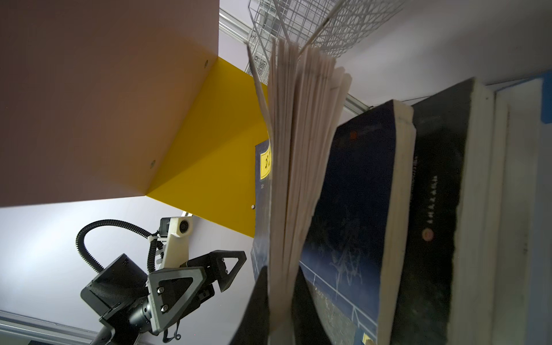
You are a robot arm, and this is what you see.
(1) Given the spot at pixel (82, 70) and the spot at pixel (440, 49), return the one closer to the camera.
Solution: The spot at pixel (82, 70)
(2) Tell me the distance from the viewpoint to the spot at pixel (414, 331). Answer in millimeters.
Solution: 94 mm
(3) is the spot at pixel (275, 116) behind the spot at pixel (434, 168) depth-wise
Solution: No
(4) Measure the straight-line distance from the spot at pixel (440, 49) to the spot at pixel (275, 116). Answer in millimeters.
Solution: 411 mm
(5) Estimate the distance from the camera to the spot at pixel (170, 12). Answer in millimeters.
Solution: 130 mm
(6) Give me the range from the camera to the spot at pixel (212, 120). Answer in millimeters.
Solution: 268 mm
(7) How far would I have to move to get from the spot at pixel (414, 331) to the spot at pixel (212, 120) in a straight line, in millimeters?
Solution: 270 mm
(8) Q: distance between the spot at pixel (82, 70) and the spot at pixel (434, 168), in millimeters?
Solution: 185 mm
